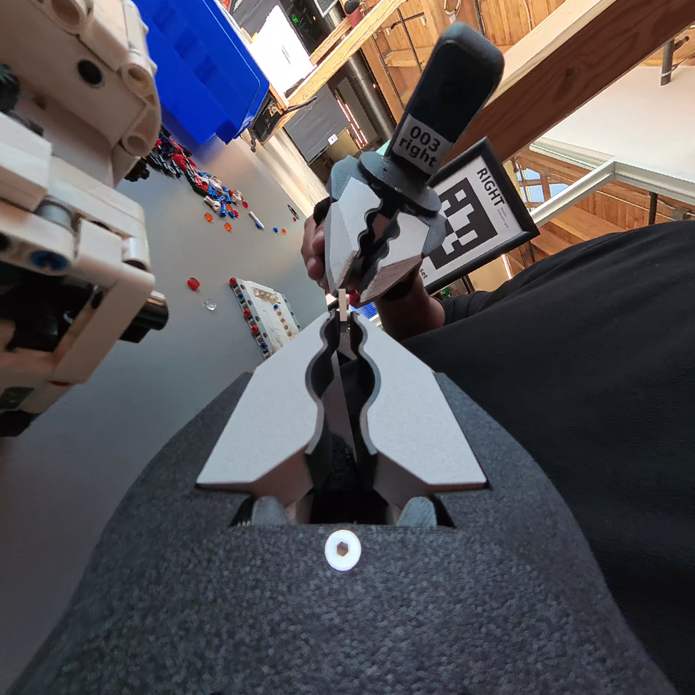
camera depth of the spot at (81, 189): 71 mm
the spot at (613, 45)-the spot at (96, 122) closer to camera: the spot at (96, 122)
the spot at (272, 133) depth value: 2931 mm
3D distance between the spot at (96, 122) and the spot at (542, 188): 4779 mm
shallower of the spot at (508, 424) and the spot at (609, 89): the spot at (508, 424)
